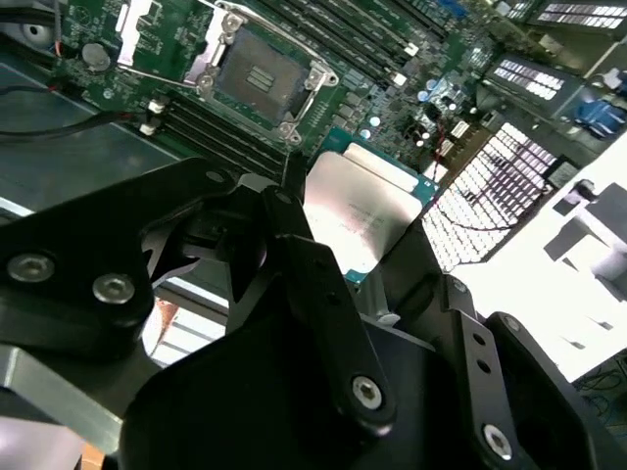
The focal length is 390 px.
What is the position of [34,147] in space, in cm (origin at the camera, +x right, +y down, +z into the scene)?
(-17.8, -5.5, 24.5)

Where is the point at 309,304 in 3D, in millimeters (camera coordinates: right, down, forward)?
(-1, 14, 76)

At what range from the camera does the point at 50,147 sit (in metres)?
0.254

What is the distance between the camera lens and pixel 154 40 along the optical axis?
28.3 cm

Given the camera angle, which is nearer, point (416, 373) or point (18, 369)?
point (18, 369)

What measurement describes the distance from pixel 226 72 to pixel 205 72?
1.6cm

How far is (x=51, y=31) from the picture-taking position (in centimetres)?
29.5

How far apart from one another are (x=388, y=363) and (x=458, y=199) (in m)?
0.223

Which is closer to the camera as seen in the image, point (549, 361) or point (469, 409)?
point (469, 409)

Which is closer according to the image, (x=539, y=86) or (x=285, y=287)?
(x=285, y=287)

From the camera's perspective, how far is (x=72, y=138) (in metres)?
0.273

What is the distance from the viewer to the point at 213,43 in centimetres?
27.4

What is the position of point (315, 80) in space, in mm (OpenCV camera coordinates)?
(3, -115, 291)

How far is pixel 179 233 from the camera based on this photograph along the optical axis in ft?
0.331

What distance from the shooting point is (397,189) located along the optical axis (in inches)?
5.67

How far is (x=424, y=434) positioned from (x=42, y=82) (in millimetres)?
361

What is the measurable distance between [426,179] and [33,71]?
0.324 m

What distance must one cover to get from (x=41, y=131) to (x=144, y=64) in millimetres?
92

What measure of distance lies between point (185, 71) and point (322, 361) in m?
0.286

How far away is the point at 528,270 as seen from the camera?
41.2 centimetres

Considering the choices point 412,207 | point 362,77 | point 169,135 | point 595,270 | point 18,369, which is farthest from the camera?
point 595,270

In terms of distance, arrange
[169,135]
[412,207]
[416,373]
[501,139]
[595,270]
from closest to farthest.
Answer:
[416,373] < [412,207] < [501,139] < [169,135] < [595,270]

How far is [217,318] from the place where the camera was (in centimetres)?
22.5
